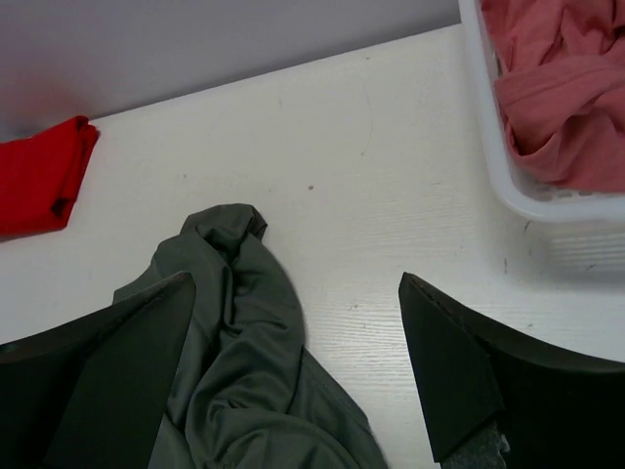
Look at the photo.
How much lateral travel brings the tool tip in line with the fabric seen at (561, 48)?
Right: 0.254 metres.
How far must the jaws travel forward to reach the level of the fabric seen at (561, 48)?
About 0.310 metres.
